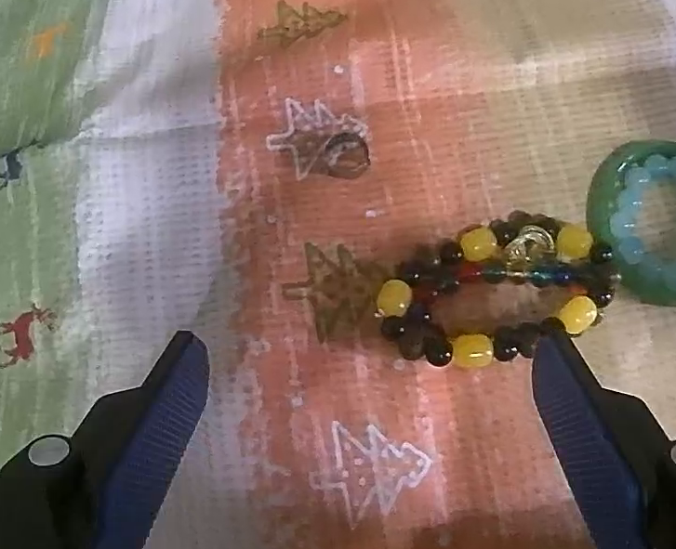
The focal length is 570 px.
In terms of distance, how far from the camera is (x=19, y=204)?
0.233m

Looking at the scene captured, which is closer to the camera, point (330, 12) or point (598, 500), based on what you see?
point (598, 500)

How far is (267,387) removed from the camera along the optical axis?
0.201m

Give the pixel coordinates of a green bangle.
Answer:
(616, 190)

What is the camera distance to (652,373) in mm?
196

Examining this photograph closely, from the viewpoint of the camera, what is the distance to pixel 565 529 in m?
0.183

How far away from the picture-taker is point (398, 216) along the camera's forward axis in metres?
0.222

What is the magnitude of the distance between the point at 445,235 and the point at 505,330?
0.044 m

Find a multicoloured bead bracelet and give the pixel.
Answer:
(495,297)

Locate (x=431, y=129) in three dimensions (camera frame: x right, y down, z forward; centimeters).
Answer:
(3.9, -6.0, 23.1)

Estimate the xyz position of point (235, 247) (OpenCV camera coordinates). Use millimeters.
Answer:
(-40, -10, 221)

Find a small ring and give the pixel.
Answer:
(346,155)

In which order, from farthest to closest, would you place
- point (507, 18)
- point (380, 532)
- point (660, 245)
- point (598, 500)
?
point (507, 18), point (660, 245), point (380, 532), point (598, 500)

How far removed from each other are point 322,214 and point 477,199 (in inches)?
2.45

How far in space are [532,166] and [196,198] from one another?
0.456 ft

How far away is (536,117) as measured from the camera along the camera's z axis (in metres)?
0.228

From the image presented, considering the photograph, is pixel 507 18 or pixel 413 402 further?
pixel 507 18

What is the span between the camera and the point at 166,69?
0.247m

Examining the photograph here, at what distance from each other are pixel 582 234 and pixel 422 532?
127 millimetres

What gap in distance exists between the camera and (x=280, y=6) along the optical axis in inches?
10.03
